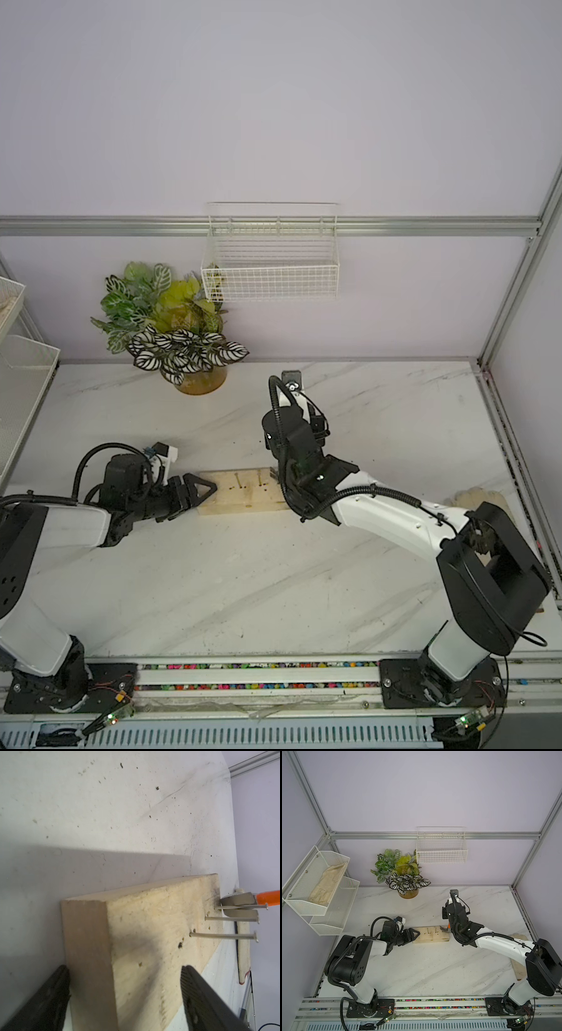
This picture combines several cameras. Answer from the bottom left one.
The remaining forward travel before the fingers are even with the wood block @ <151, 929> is 0.5 inches.
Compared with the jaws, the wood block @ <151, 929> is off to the right.
